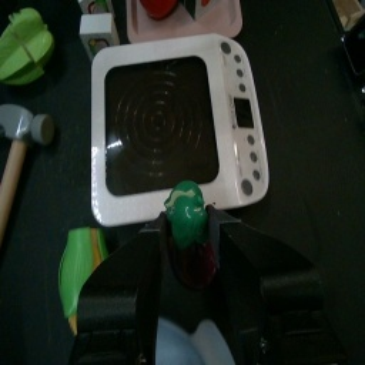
how far is point [77, 220] from point [18, 49] in real life
I need it in centimetres. Reply in plain English.
Answer: About 16 centimetres.
how far is point [318, 28] from point [84, 164] in real life
I need it in centimetres. Reply in plain English.
Answer: About 33 centimetres.
how far is point [18, 243] from point [109, 205] in real life
I need it in centimetres. Reply in plain English.
Answer: About 12 centimetres.
How far into the scene is point [84, 164], counting from the camera in centimetres? Reply in plain English.
Answer: That's 25 centimetres.
